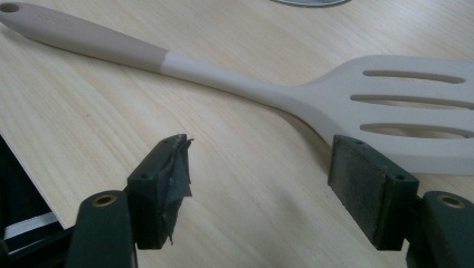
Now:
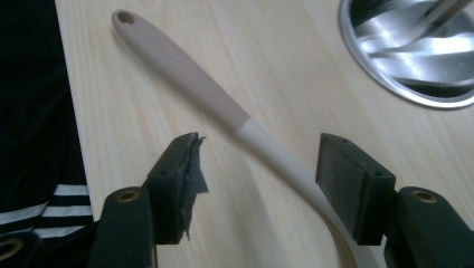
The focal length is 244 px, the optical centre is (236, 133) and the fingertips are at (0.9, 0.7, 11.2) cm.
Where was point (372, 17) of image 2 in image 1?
out of view
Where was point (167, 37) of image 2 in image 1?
[60, 12]
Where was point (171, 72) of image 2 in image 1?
[78, 40]
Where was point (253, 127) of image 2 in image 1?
[174, 57]
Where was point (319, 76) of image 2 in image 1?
[225, 11]
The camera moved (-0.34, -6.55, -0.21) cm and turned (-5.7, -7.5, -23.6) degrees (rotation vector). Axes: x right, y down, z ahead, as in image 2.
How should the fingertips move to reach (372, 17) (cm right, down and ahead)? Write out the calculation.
Same point in image 1: out of view, so can't triangulate
Depth by eye ≈ 20.4 cm
Right of the camera ≈ 11.5 cm
Down from the camera ≈ -9.9 cm
Offset = (right, down, depth) - fingertips = (11.5, -9.9, 20.4) - (0.9, 0.7, 11.2) = (10.6, -10.6, 9.2) cm
Between the fingers? no
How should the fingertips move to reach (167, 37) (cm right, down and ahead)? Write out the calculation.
Same point in image 1: (60, 12)
Lens distortion: small
Corrected for the turn = (60, 12) rotated by (5.7, 7.5, 23.6) degrees = (160, -65)
Parallax in y = -65 - 37 = -102 px
Pixels from centre = -65 - 133 = -198 px
Depth = (focal length · move down - pixels from centre · move ahead) / parallax = (244 · (-6.55) - (-198) · (-0.21)) / (-102) = (-1598.2 - 41.58) / (-102) = -1639.78 / (-102) = 16.1 cm
Right of the camera = (x - centre x) · depth / focal length = (167 - 236) · 16.1 / 244 = -4.6 cm
Down from the camera = (y - centre y) · depth / focal length = (37 - 133) · 16.1 / 244 = -6.3 cm
Offset = (right, down, depth) - fingertips = (-4.6, -6.3, 16.1) - (0.9, 0.7, 11.2) = (-5.5, -7.0, 4.9) cm
Between the fingers? no
